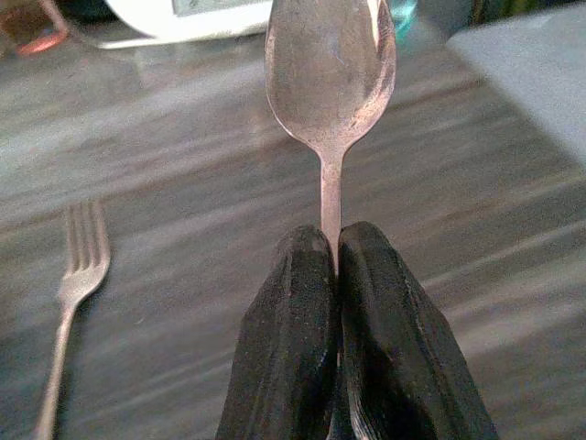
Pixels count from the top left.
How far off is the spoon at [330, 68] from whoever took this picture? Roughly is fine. The depth is 11 cm.
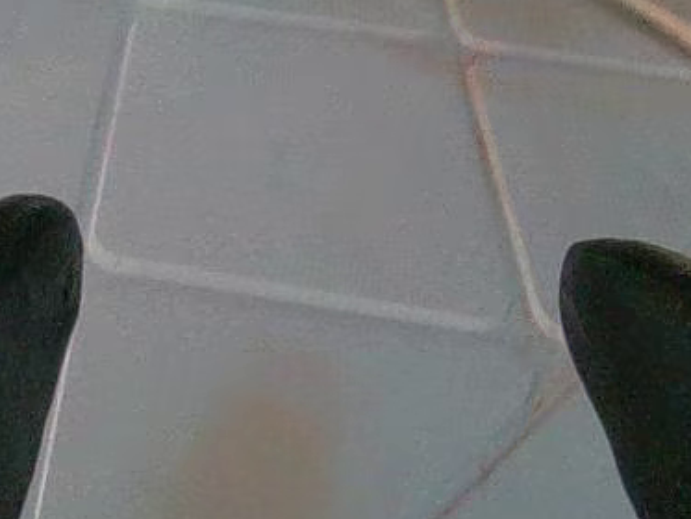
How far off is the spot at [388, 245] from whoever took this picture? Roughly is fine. The depth is 19 cm.
